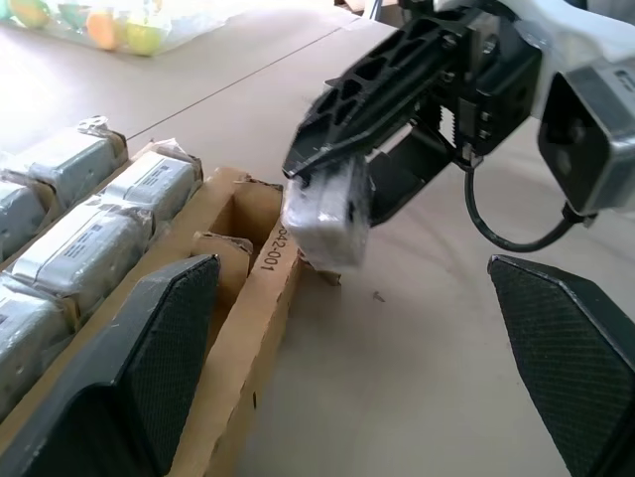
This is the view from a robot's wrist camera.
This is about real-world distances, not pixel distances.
[INFO] point (346, 144) to point (565, 190) straight line: 7.8 centimeters.
[INFO] farthest of point (565, 190) and point (399, 209): Point (399, 209).
[INFO] 3D dist point (541, 78) to point (399, 209): 7.4 centimeters.
[INFO] range to point (541, 78): 13.7 centimeters.
[INFO] farther one between point (258, 191) and point (27, 232): Point (258, 191).
[INFO] distance from camera to point (393, 70): 12.2 centimeters.
[INFO] point (346, 144) depth (from camera): 12.4 centimeters.
